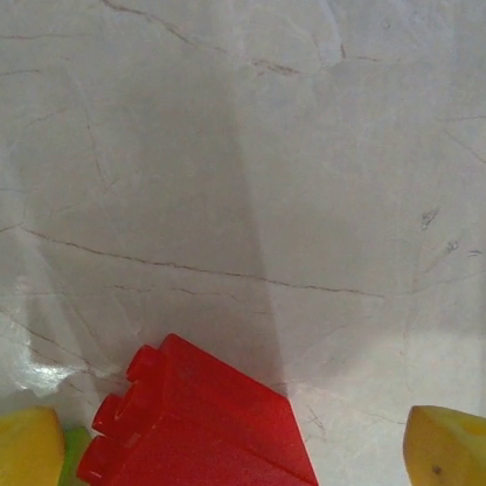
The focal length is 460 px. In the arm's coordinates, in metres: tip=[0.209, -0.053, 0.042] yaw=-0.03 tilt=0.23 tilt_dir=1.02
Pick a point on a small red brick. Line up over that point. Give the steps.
Small red brick: at (201, 450)
Going straight down, the gripper lands at: (231, 432)
Gap right in the picture ≈ -0.007 m
Gap up in the picture ≈ -0.002 m
Picture right, in the arm's axes = (cos(yaw), sin(yaw)) = (cos(-0.03), sin(-0.03)) = (1.000, -0.030)
Picture up, in the arm's axes = (-sin(yaw), cos(yaw)) = (0.030, 1.000)
Move = gap right * picture right + gap up * picture up = -0.007 * (1.000, -0.030) + (-0.002) * (0.030, 1.000) = (-0.007, -0.002) m
Target = tip + move = (0.209, -0.053) + (-0.007, -0.002) = (0.202, -0.055) m
Length of the move = sqrt((-0.007)^2 + (-0.002)^2) = 0.007 m
Lined up before moving (within 0.02 m)? 0.007 < 0.02, so yes
